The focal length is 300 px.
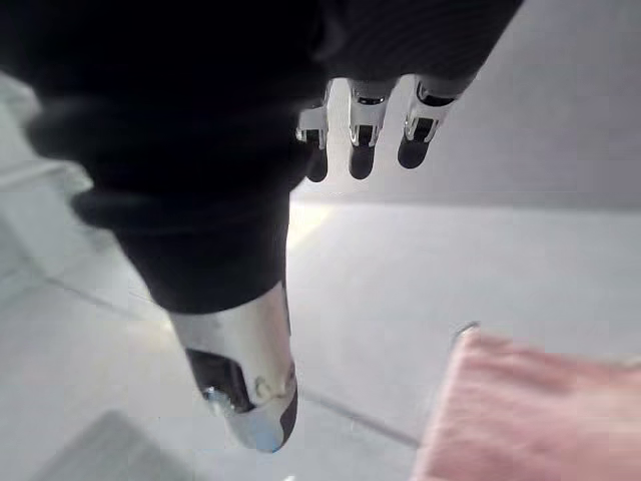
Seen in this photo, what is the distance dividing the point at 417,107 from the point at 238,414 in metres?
0.127

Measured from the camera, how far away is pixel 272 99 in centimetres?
4.6

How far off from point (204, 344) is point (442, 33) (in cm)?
7.1

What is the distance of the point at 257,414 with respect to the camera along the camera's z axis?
0.065 meters

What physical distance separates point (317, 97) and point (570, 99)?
38.79 inches

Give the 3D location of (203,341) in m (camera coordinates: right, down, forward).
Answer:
(-0.021, 0.017, 0.058)

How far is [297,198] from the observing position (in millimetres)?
1328

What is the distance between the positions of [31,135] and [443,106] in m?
0.138

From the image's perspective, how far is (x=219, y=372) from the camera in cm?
6.0

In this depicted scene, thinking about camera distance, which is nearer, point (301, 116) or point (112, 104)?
point (112, 104)

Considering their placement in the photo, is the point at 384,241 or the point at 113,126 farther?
the point at 384,241

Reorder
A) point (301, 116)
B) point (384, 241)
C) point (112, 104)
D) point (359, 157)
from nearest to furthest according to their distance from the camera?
point (112, 104)
point (301, 116)
point (359, 157)
point (384, 241)

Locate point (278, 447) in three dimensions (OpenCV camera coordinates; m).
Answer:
(-0.008, 0.048, 0.075)

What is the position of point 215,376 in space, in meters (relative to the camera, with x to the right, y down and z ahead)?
(-0.019, 0.025, 0.061)

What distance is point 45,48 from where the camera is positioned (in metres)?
0.038

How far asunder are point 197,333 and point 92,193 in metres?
0.030

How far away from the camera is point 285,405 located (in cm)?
7.1

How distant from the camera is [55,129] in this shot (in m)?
0.044

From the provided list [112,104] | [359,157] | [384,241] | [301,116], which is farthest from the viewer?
[384,241]

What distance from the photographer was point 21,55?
0.039m

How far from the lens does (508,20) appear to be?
76 mm

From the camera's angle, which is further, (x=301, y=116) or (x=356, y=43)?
(x=301, y=116)
